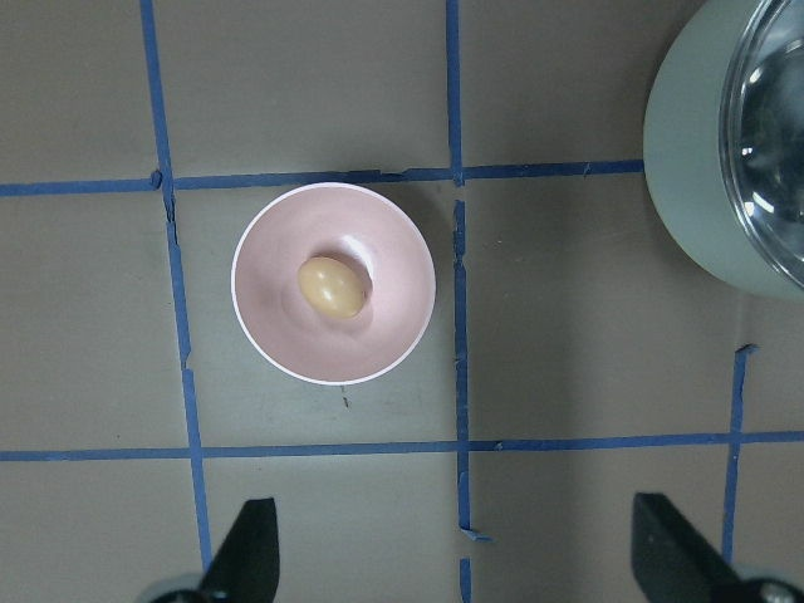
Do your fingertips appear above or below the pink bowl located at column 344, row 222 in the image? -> In the image, the fingertips are below the pink bowl located at column 344, row 222.
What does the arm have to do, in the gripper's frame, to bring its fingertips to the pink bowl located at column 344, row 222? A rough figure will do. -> The move that takes the tool tip to the pink bowl, in its own frame, is 61mm to the left, 89mm up and 318mm forward.
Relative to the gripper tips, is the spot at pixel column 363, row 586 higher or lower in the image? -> In the image, the spot at pixel column 363, row 586 appears lower than the gripper tips.
